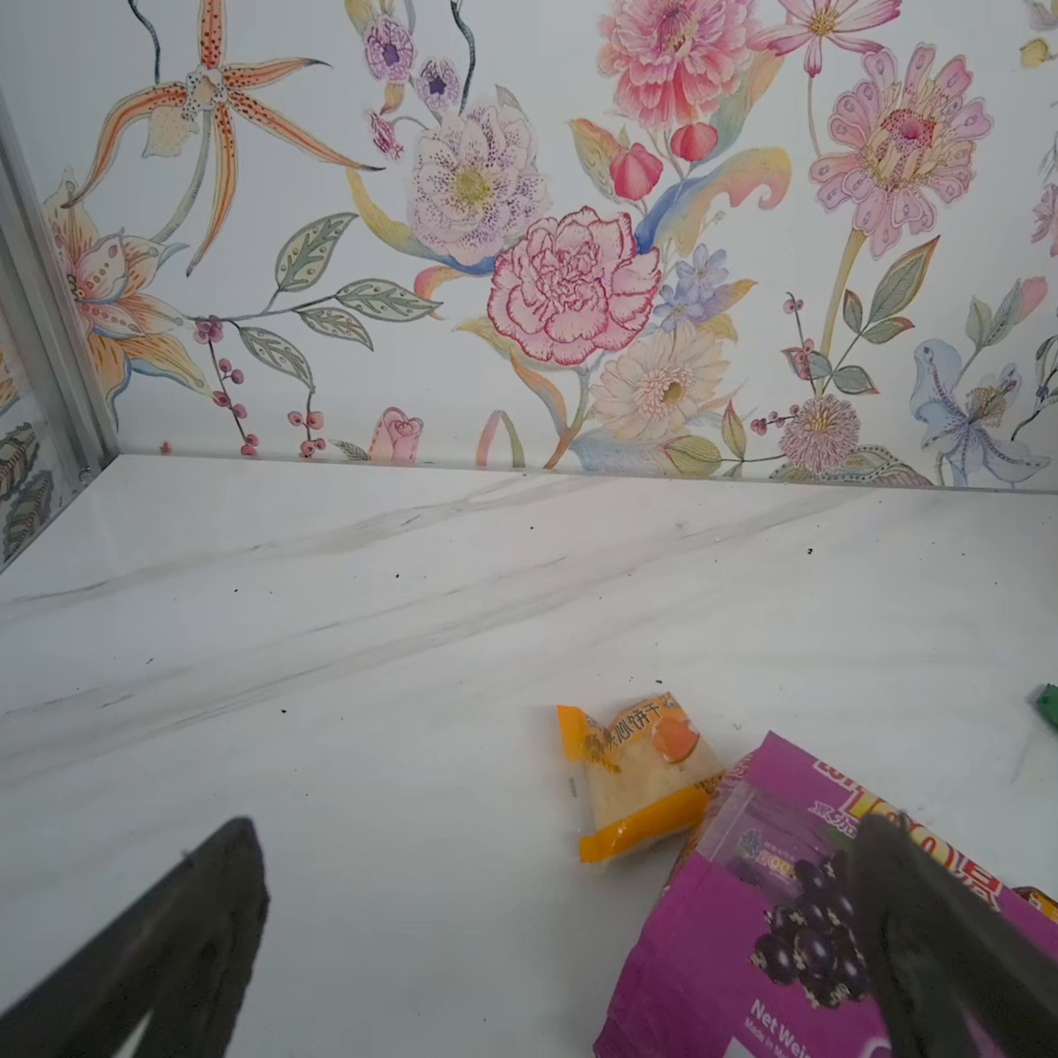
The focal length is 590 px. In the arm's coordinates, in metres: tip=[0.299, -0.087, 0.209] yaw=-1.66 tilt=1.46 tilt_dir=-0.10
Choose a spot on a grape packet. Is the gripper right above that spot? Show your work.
Grape packet: at (746, 972)
Going straight down, the gripper lands: below the image
Offset right in the image ≈ 0.080 m
Offset up in the image ≈ 0.038 m
Image right, in the arm's axes = (cos(yaw), sin(yaw)) = (cos(-1.66), sin(-1.66)) = (-0.089, -0.996)
Image up, in the arm's axes = (-sin(yaw), cos(yaw)) = (0.996, -0.089)
Move = offset right * image right + offset up * image up = 0.080 * (-0.089, -0.996) + 0.038 * (0.996, -0.089) = (0.031, -0.083) m
Target = tip + move = (0.299, -0.087) + (0.031, -0.083) = (0.330, -0.170) m
Distance to move = sqrt(0.031^2 + (-0.083)^2) = 0.089 m
Lined up (within 0.02 m)? 0.089 >= 0.02, so no
